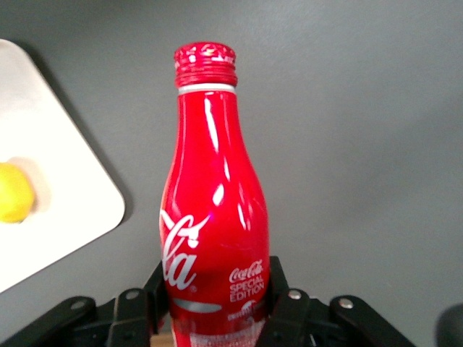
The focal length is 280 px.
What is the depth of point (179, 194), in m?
0.113
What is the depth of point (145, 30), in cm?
33.9
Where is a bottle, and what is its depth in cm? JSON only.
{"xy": [211, 202], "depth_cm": 10.9}
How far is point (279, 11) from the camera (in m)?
0.335
